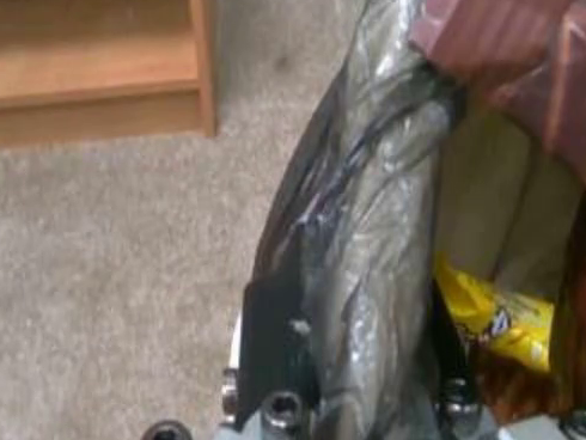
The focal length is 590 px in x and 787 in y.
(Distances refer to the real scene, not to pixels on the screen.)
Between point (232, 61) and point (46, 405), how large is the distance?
0.449 metres

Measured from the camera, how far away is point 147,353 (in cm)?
56.7

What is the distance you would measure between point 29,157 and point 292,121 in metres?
0.332

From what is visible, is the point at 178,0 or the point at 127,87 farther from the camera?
the point at 178,0

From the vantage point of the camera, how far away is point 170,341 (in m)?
0.575

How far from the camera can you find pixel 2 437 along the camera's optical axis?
0.514 meters

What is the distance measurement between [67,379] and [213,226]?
7.90 inches

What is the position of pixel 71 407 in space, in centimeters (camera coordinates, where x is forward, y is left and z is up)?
(53.2, 20.7, -13.1)

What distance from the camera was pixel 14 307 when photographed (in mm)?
595

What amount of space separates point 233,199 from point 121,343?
18.7 centimetres

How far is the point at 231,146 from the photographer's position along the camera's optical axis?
29.01 inches

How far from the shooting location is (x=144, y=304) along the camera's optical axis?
1.968ft

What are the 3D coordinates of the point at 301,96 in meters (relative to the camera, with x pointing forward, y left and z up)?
(0.794, -0.010, 0.121)

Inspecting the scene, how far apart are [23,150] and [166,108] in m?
0.188

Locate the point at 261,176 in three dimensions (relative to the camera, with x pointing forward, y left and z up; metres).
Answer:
(0.706, 0.039, 0.038)

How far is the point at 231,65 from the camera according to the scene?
0.833 meters

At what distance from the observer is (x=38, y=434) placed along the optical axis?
1.695 ft

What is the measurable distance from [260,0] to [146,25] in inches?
8.66

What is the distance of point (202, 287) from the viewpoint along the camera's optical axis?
61.3 cm
